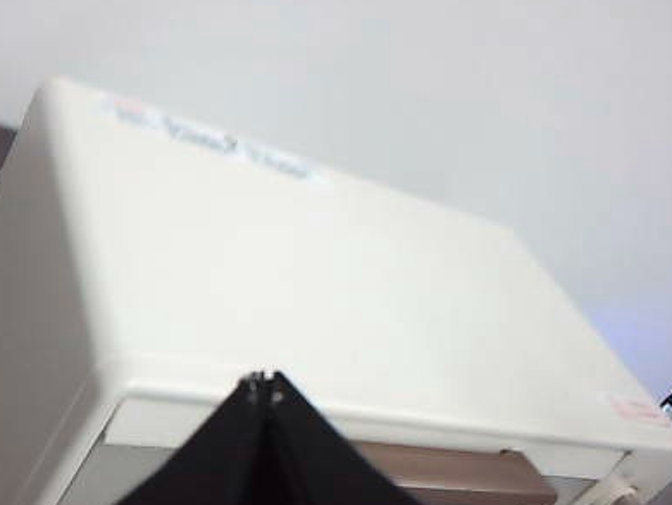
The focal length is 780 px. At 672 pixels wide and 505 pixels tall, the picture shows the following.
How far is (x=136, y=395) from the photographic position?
0.25 m

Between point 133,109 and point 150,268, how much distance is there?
13.2 centimetres

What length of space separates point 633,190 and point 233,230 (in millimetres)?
912

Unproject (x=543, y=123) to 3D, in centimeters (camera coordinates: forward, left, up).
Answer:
(97.5, -25.0, 15.7)

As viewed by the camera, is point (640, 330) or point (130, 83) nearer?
point (130, 83)

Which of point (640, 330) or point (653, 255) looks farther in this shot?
point (640, 330)

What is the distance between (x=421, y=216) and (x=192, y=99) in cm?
34.5

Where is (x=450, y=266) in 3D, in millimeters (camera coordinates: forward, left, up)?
(468, -67, -8)

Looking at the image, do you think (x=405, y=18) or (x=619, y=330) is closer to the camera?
(x=405, y=18)

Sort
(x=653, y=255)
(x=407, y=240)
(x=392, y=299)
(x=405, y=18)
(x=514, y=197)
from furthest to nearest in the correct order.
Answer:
(x=653, y=255) → (x=514, y=197) → (x=405, y=18) → (x=407, y=240) → (x=392, y=299)

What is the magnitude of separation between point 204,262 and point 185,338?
53 mm

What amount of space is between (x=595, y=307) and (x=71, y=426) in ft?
3.89

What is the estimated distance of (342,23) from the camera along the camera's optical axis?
0.77 m

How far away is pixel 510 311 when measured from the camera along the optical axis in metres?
0.46

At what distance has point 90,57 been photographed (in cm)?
69.3

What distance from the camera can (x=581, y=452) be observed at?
1.316 ft

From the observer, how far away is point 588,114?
997 mm

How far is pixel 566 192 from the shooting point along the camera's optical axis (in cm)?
108.4

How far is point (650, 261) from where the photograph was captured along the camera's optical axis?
1.30 meters

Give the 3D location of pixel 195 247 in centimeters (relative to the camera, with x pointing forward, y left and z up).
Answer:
(32.6, 5.9, 0.2)

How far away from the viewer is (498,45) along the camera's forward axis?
0.86 m

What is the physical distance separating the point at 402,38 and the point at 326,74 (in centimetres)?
8.6

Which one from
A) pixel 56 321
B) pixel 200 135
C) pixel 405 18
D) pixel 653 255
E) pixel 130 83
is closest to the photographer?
pixel 56 321
